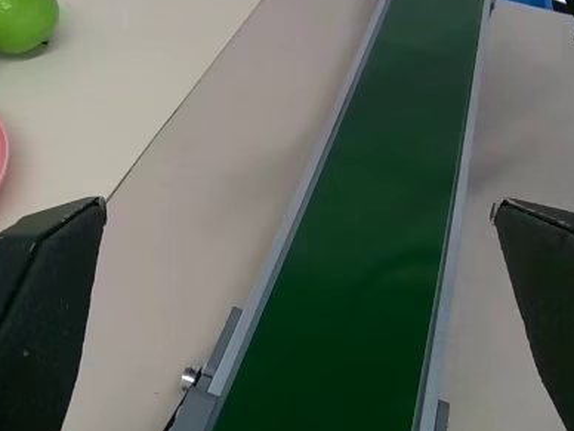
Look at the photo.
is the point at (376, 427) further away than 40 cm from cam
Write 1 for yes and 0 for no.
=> 0
